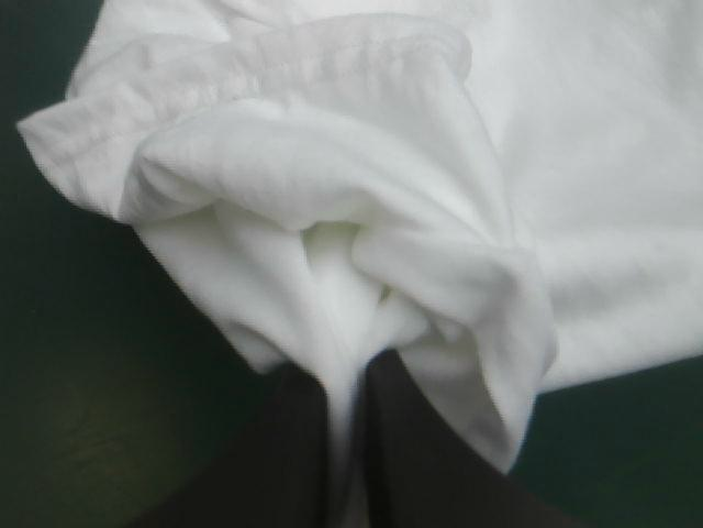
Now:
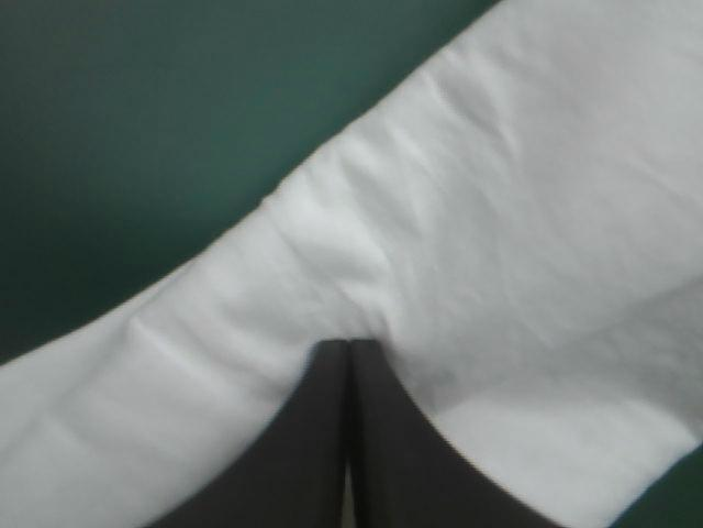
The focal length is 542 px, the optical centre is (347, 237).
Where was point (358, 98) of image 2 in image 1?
out of view
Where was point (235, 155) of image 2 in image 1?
out of view
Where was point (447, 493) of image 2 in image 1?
on the gripper
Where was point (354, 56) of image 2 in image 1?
out of view
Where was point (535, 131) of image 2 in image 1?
out of view
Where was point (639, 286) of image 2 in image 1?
out of view
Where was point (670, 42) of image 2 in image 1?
out of view
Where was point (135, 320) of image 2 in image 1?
out of view
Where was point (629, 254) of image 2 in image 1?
out of view
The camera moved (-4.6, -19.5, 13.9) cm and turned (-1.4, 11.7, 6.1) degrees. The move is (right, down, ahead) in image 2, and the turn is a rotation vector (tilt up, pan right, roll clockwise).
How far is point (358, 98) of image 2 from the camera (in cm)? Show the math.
Same point in image 1: out of view, so can't triangulate
Estimated depth ≈ 12.9 cm
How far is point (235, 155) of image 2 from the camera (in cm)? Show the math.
Same point in image 1: out of view, so can't triangulate
Estimated depth ≈ 12.1 cm
